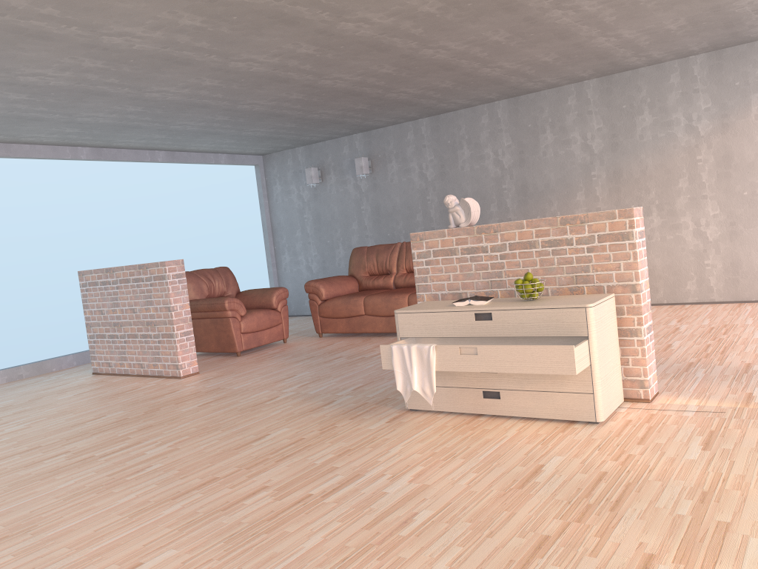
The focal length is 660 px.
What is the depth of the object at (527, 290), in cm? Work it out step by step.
Edges: (514, 289), (544, 289)
Real span: about 16.3 cm
Span in pixels = 544 - 514 = 30 px
Distance = focal length * real span / span in pixels = 660 * 16.3 / 30 = 358.6 cm
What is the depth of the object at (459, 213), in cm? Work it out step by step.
Edges: (445, 205), (479, 205)
Real span: about 21.9 cm
Span in pixels = 479 - 445 = 34 px
Distance = focal length * real span / span in pixels = 660 * 21.9 / 34 = 425.1 cm
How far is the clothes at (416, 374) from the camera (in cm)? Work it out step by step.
Edges: (407, 343), (407, 405)
Real span: about 34.4 cm
Span in pixels = 405 - 343 = 62 px
Distance = focal length * real span / span in pixels = 660 * 34.4 / 62 = 366.2 cm
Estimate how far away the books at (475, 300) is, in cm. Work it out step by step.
Edges: (454, 301), (491, 300)
Real span: about 21.8 cm
Span in pixels = sqrt((491 - 454)^2 + (301 - 300)^2) = 37 px
Distance = focal length * real span / span in pixels = 660 * 21.8 / 37 = 388.9 cm
